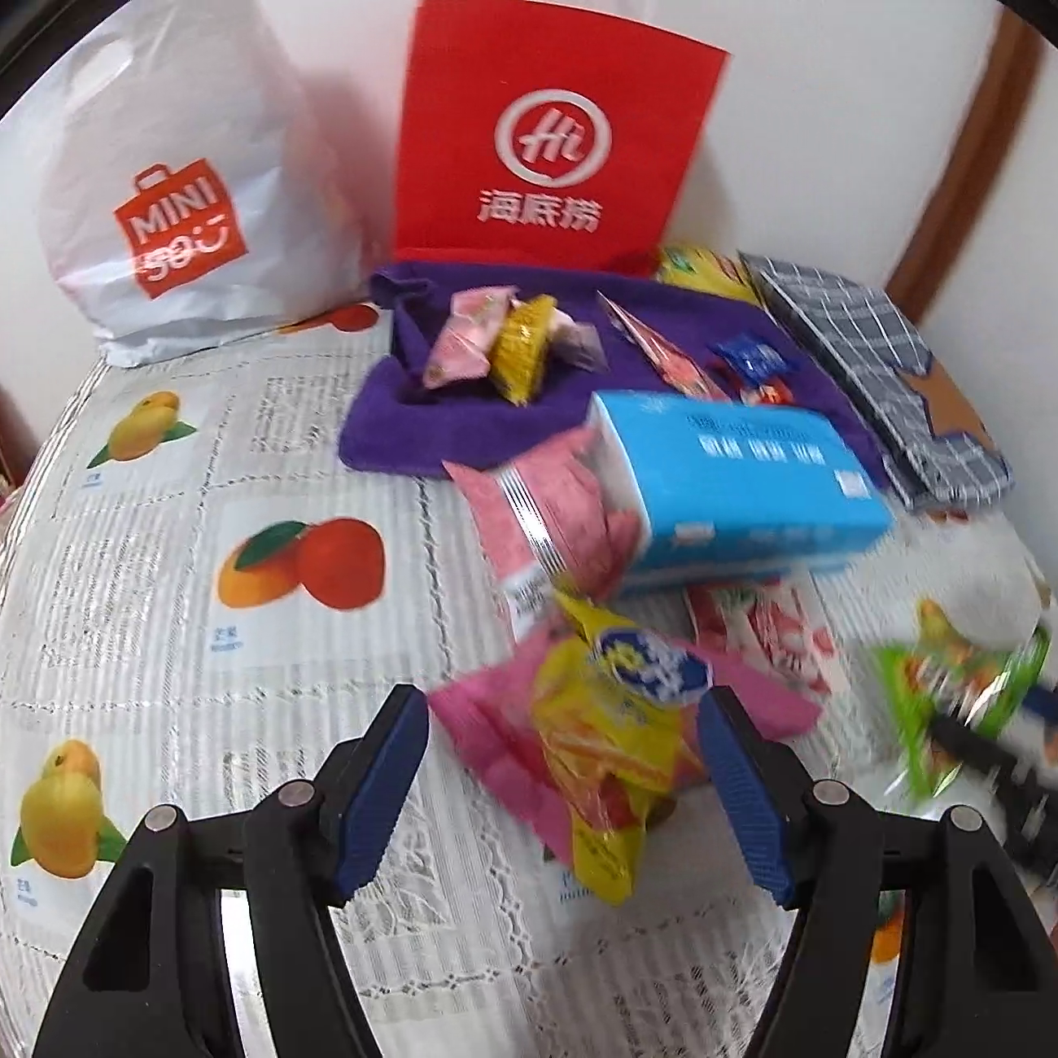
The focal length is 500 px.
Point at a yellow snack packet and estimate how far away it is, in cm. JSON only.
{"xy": [613, 732], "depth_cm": 13.6}
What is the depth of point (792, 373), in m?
0.37
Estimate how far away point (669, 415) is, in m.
0.22
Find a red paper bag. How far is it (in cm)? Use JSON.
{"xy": [556, 137], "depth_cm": 27.0}
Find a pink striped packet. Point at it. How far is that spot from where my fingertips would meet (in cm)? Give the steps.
Where the fingertips would meet: at (562, 695), depth ≈ 13.1 cm
Pink striped packet: at (556, 521), depth ≈ 19.1 cm
Forward = object depth - fingertip depth = 19.1 - 13.1 = 6.0 cm
Right of the fingertips ≈ -0.2 cm
Down from the fingertips ≈ -5.2 cm
Distance = √(forward² + right² + down²) = √(6.0² + (-0.2)² + (-5.2)²) = 7.9 cm
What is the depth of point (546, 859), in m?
0.16
